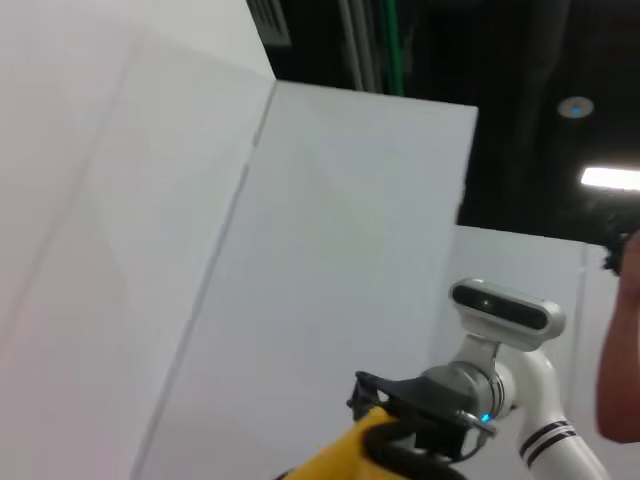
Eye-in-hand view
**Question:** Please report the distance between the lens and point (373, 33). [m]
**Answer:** 2.785 m

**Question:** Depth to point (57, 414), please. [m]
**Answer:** 0.711 m

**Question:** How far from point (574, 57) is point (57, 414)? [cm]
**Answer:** 348.3 cm

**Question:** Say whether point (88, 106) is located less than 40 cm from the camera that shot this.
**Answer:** Nope

